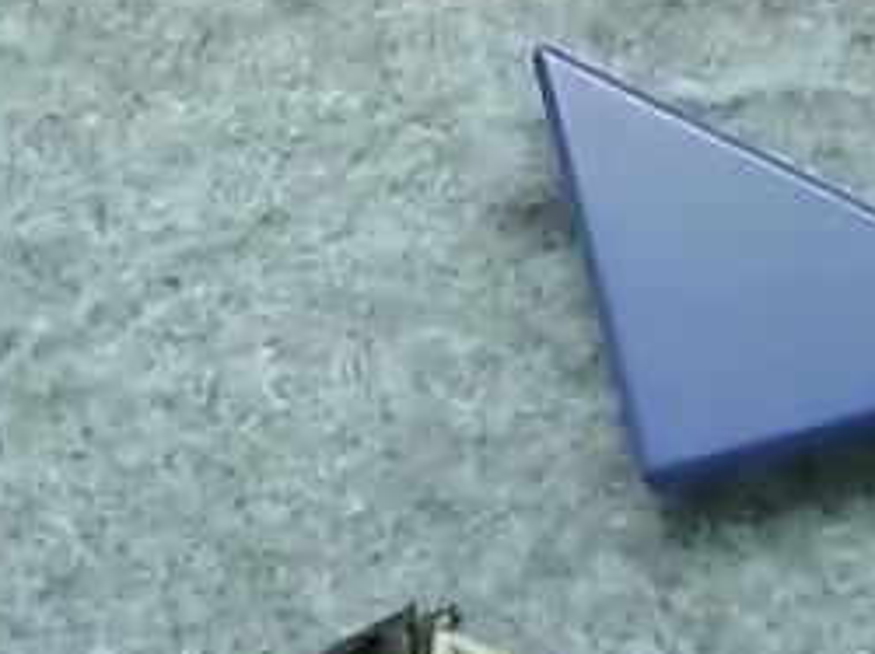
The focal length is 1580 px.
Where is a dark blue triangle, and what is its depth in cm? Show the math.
Position in the image: (782, 320)
Edges: (696, 480), (840, 193)
Apparent size = sqrt((840 - 696)**2 + (480 - 193)**2) = 321 px
Physical size ~ 3.1 cm
Distance = focal length * physical size / apparent size = 1580 * 3.1 / 321 = 15.3 cm
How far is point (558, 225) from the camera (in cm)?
16.7
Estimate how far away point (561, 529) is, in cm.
15.9
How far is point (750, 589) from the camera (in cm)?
15.4
